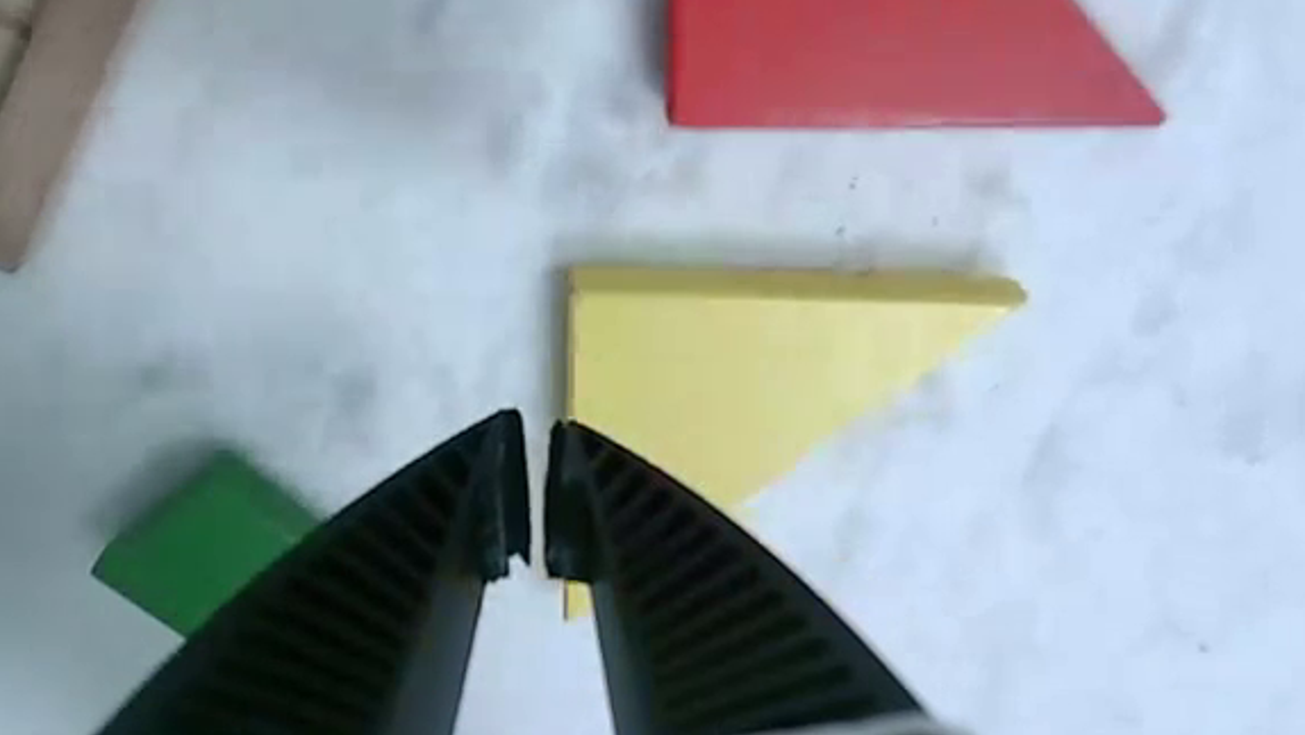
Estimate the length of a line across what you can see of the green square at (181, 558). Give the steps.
Real size ≈ 3.1 cm
Edges: (131, 602), (272, 480)
Size in pixels = √((272 - 131)² + (602 - 480)²) = 186 px
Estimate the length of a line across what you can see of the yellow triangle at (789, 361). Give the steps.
Real size ≈ 3.3 cm
Edges: (788, 472), (790, 267)
Size in pixels = √((790 - 788)² + (472 - 267)²) = 205 px
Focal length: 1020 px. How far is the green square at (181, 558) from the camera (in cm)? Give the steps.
Distance = focal length · real size / size in pixels = 1020 · 3.1 / 186 = 17.0 cm
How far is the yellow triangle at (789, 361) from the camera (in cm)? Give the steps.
Distance = focal length · real size / size in pixels = 1020 · 3.3 / 205 = 16.4 cm
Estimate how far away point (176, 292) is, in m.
0.160
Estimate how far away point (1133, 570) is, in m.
0.182
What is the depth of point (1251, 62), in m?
0.142
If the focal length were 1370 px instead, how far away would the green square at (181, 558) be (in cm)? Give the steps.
Distance = focal length · real size / size in pixels = 1370 · 3.1 / 186 = 22.8 cm
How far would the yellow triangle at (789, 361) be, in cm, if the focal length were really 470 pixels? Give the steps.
Distance = focal length · real size / size in pixels = 470 · 3.3 / 205 = 7.6 cm
